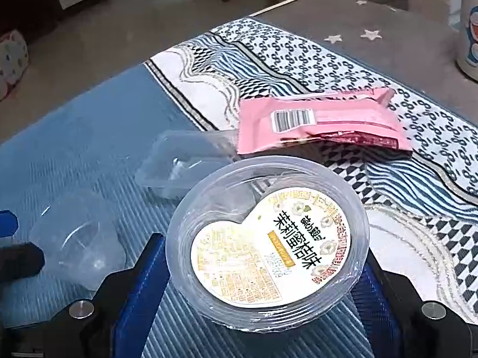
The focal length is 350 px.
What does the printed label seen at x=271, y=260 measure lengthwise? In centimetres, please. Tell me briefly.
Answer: That's around 5.0 centimetres.
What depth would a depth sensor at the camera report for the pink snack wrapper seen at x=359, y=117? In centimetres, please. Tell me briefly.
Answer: Roughly 24.2 centimetres from the viewpoint.
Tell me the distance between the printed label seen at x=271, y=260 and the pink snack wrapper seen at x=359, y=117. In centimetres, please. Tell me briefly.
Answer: Looks like 16.6 centimetres.
